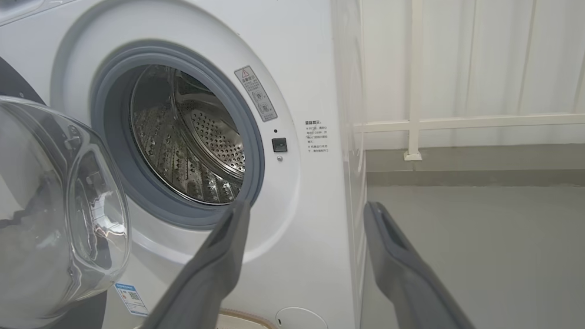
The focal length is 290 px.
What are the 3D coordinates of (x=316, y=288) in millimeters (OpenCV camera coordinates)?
(42, 220, 515)

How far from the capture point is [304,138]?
402 mm

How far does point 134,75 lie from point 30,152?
0.728 ft

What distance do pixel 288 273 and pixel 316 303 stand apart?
3.16 inches

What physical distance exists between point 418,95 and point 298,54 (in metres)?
0.88

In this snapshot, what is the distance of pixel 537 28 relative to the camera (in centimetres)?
93.6

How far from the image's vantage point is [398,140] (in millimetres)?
1247

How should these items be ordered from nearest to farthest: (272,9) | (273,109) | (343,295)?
(272,9) → (273,109) → (343,295)

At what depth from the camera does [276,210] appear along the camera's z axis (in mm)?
491

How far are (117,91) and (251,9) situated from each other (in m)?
0.30

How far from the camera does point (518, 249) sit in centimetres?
76.3

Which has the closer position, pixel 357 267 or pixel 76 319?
pixel 76 319

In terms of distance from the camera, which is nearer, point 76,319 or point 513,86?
point 76,319

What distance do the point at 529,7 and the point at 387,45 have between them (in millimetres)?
470

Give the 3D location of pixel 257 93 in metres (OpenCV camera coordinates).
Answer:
(-0.050, -0.101, 0.411)

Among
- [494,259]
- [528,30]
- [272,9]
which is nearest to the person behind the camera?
[272,9]

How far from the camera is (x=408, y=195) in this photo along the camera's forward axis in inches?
43.25

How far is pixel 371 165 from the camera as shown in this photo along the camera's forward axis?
1.20 meters

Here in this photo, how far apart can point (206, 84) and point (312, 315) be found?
0.45 metres

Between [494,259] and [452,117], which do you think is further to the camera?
[452,117]

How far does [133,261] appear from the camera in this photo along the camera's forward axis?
625 mm

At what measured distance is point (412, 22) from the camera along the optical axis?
1.00 m

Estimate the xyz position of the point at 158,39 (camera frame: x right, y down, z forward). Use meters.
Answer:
(-0.194, -0.181, 0.417)
